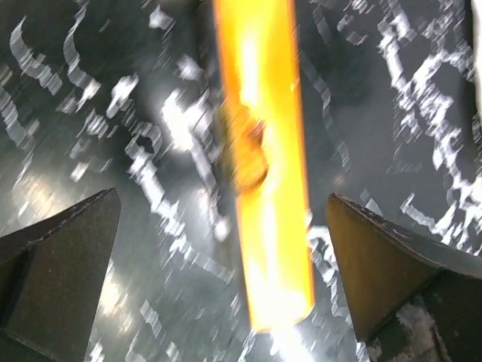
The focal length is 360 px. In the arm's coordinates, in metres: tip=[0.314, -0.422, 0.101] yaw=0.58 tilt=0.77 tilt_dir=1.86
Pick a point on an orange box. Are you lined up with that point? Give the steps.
Orange box: pixel (249, 9)
Where the gripper would land if it went straight down: (190, 168)
Error right in the picture ≈ 0.020 m
Error up in the picture ≈ 0.087 m
Picture right, in the arm's axes = (cos(yaw), sin(yaw)) = (cos(0.58), sin(0.58)) = (0.836, 0.548)
Picture up, in the arm's axes = (-sin(yaw), cos(yaw)) = (-0.548, 0.836)
Move = error right × picture right + error up × picture up = 0.020 × (0.836, 0.548) + 0.087 × (-0.548, 0.836) = (-0.031, 0.084) m
Target = tip + move = (0.314, -0.422) + (-0.031, 0.084) = (0.283, -0.338) m
Length of the move = √((-0.031)² + 0.084²) = 0.090 m
Lined up (within 0.02 m)? 0.090 ≥ 0.02, so no
